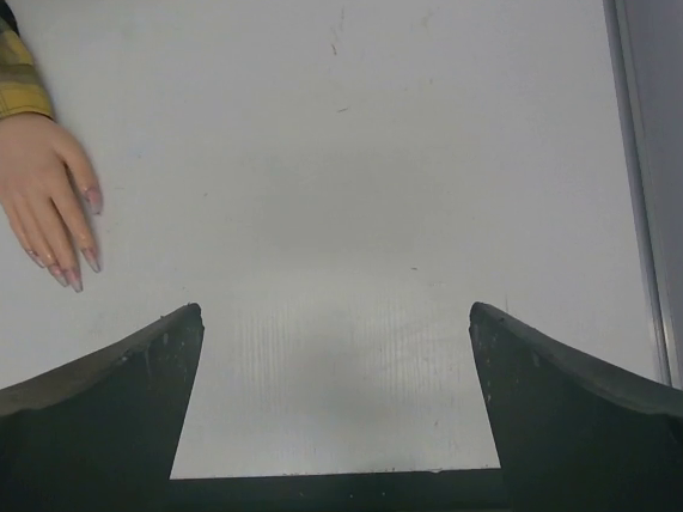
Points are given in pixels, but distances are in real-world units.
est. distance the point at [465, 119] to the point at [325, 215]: 174 millimetres
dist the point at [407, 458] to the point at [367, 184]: 257 millimetres
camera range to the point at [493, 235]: 452 millimetres
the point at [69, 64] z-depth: 473 millimetres
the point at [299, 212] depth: 452 millimetres
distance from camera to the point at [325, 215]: 452 millimetres
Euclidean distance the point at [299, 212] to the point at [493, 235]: 189 millimetres
